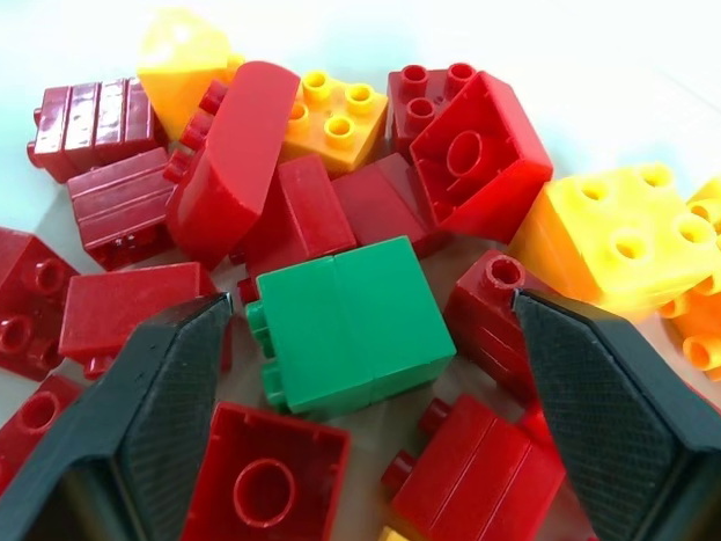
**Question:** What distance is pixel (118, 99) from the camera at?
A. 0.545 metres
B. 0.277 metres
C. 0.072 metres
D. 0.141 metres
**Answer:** D

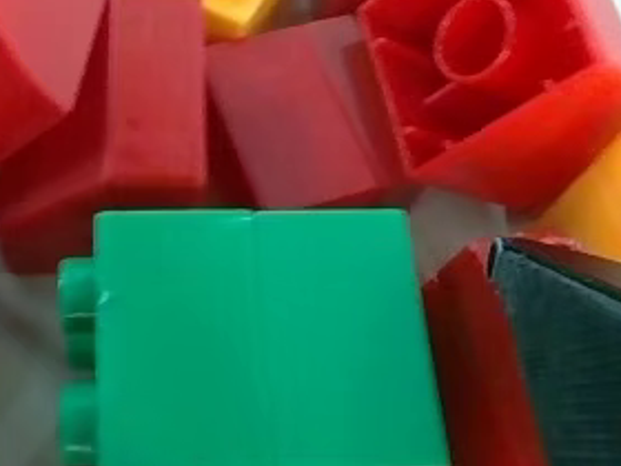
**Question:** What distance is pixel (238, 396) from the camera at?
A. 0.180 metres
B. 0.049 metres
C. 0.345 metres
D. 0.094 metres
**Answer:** D

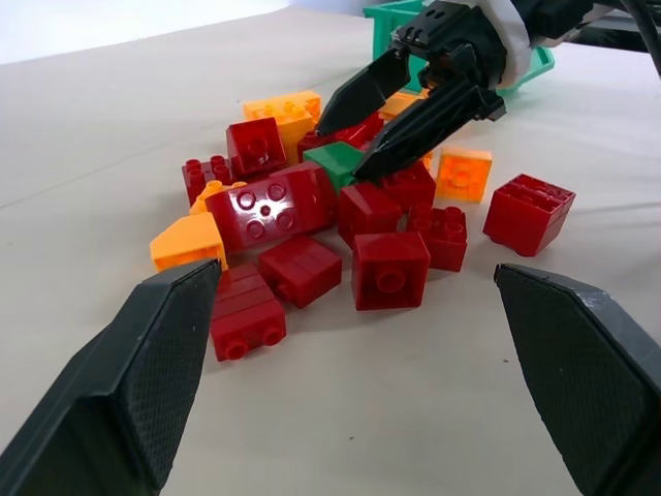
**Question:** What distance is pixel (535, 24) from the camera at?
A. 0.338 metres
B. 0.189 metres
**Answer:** B

